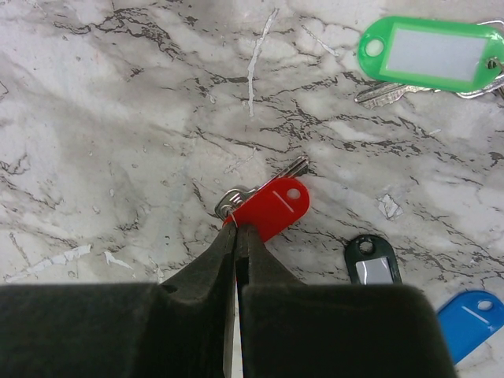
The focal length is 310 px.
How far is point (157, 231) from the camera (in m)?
0.172
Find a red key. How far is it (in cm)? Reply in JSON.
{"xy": [282, 201], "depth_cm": 14.1}
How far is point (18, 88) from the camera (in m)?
0.167
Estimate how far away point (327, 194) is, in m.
0.140
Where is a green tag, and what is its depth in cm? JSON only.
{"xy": [445, 55], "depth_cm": 10.9}
